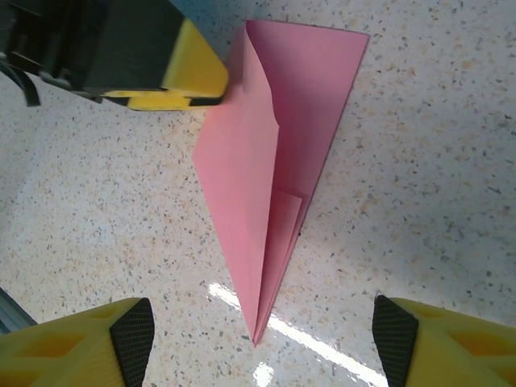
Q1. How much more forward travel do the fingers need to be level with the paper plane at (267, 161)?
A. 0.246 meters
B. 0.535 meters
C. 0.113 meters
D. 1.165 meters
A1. C

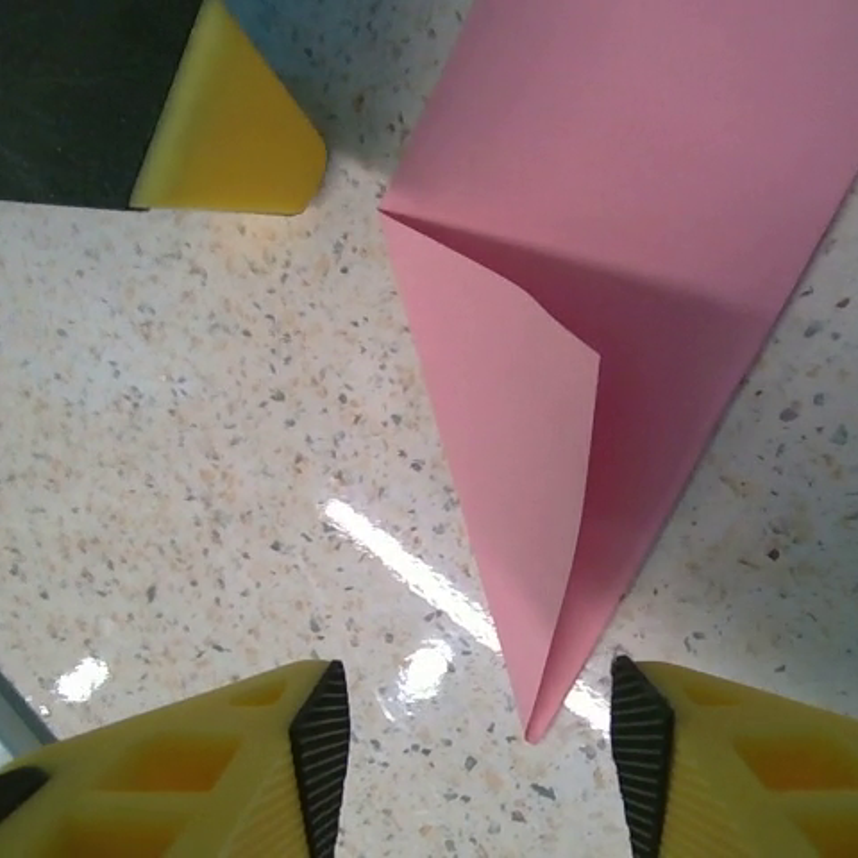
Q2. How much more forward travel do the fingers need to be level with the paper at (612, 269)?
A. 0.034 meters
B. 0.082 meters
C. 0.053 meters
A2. B

